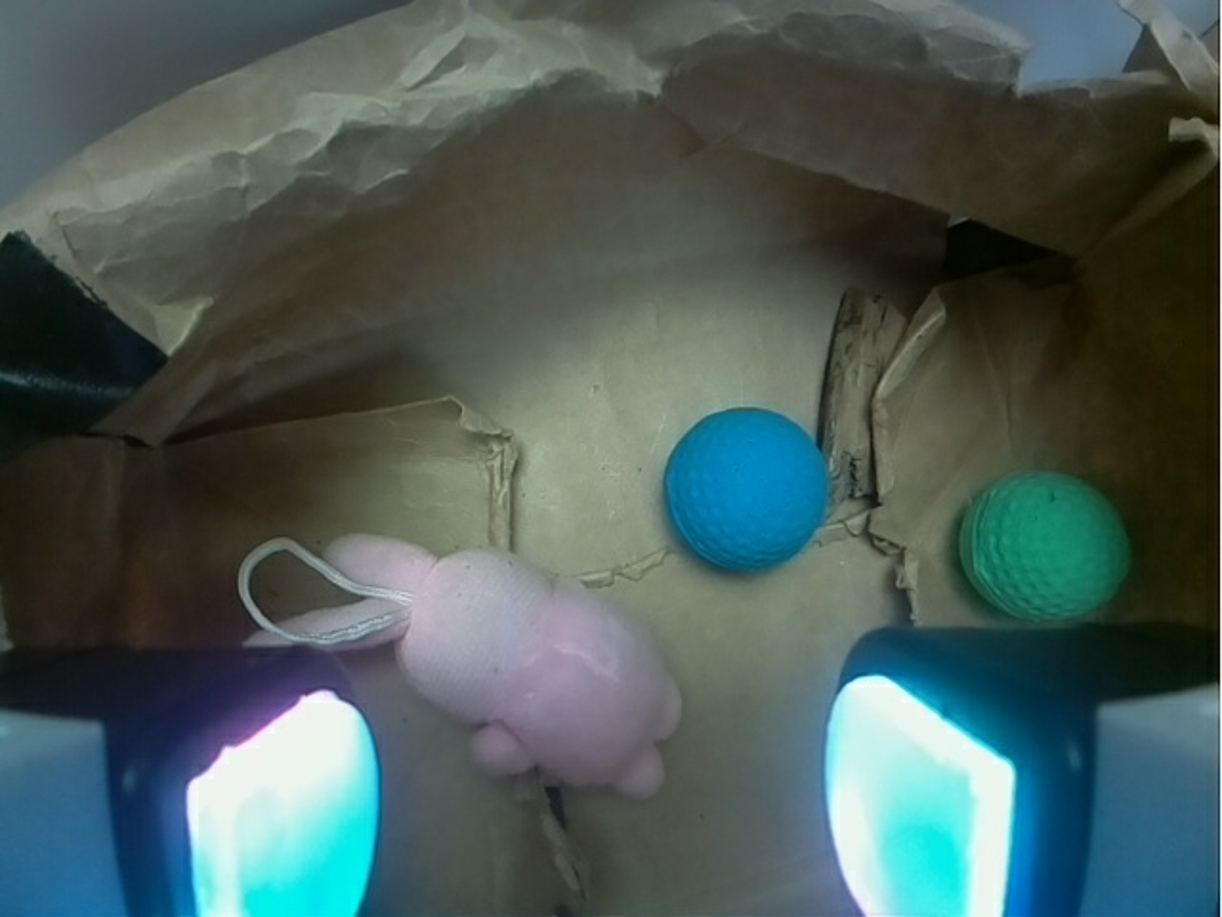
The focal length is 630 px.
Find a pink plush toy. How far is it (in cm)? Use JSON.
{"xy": [537, 660], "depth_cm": 13.3}
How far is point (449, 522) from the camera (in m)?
0.172
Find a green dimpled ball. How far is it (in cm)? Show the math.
Pixel: (1045, 547)
Edges: (957, 547), (1129, 547)
Apparent size = 1129 - 957 = 172 px
Actual size ≈ 4.1 cm
Depth = focal length · actual size / apparent size = 630 · 4.1 / 172 = 15.0 cm
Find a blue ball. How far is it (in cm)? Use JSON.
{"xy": [745, 490], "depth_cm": 14.9}
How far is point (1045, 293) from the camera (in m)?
0.168
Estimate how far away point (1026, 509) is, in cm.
15.7
